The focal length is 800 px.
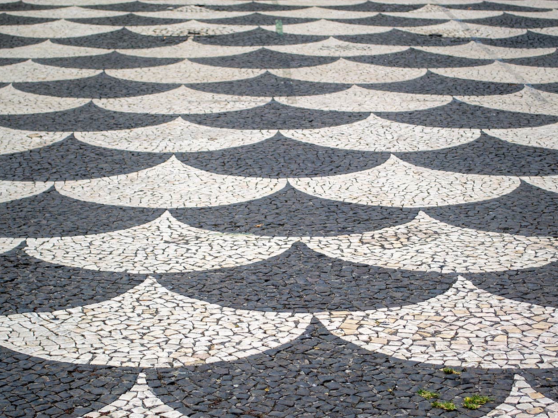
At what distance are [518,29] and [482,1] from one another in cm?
109

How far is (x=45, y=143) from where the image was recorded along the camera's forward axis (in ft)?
9.91

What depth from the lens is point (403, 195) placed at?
2.56 metres

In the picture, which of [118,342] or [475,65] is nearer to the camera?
[118,342]

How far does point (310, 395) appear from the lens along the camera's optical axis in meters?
1.56

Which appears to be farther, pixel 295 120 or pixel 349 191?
pixel 295 120

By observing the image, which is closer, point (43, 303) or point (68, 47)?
point (43, 303)

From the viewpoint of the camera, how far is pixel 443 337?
1.77 m

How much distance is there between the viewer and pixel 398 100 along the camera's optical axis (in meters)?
3.59

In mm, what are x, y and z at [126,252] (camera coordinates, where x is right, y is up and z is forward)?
(-416, -118, 2170)

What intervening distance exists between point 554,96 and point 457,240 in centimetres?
172

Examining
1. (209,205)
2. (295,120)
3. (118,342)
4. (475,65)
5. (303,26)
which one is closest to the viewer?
(118,342)

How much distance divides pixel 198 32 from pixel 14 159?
7.48 ft

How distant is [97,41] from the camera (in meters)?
4.70

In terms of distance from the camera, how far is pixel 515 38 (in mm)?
4793

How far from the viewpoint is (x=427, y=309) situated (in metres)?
1.88

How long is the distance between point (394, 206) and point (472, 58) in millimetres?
2160

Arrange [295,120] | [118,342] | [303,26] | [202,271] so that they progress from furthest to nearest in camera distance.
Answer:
1. [303,26]
2. [295,120]
3. [202,271]
4. [118,342]

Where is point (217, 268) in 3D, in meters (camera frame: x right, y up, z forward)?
(-0.16, -0.16, 2.08)

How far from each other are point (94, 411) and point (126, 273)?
1.92ft

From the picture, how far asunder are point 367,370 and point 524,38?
12.0 feet

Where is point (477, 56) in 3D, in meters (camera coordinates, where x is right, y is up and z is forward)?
(1.09, 0.84, 4.39)

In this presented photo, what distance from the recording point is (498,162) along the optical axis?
285cm
